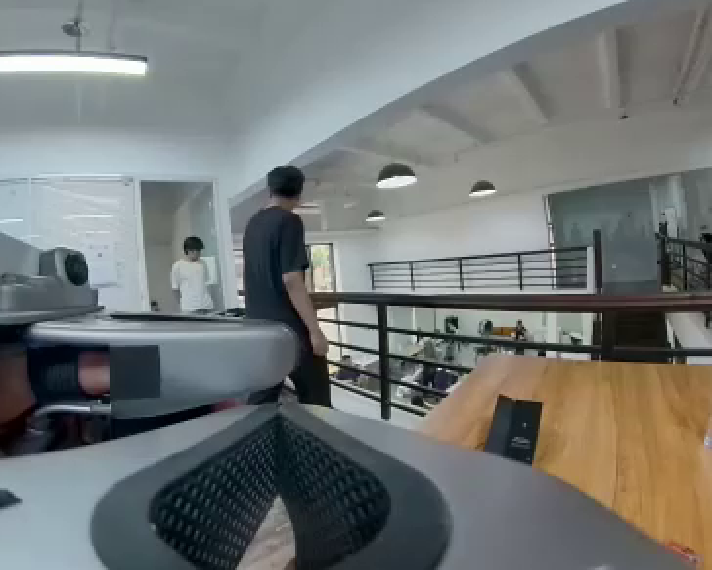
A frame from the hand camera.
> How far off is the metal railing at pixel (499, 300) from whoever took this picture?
roughly 1.46 m
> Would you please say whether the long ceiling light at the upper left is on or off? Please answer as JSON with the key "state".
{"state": "on"}
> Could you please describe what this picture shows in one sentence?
From behind grey equipment in the foreground, the view shows a person in dark clothes standing by a railing on an upper level, another person in a white top further back, a wooden surface on the right, and a busy area below.
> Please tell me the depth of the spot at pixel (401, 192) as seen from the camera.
roughly 7.77 m
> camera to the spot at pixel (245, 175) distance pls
roughly 2.85 m
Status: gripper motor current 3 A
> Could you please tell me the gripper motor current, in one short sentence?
The gripper motor current is 3 A.
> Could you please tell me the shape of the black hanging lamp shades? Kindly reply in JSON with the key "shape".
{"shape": "dome"}
